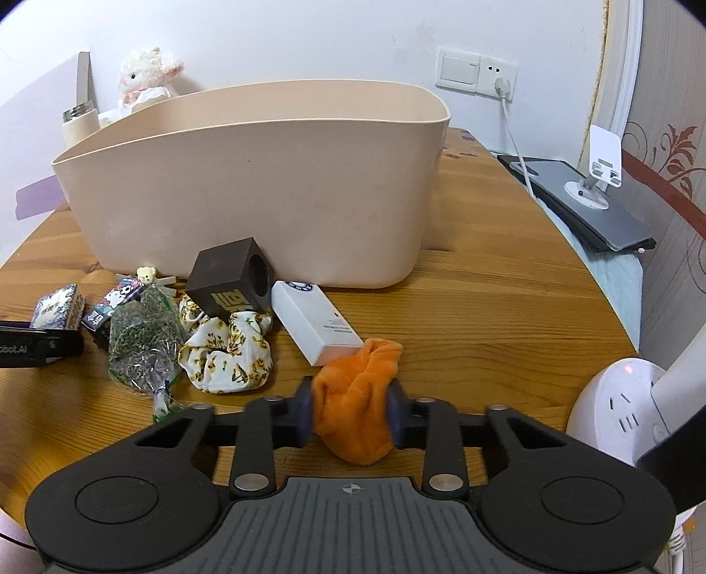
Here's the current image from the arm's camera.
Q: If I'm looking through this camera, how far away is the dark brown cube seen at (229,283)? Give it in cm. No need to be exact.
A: 17 centimetres
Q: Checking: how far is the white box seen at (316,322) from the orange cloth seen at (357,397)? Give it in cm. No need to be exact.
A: 5 centimetres
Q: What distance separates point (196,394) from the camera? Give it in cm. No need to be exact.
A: 17 centimetres
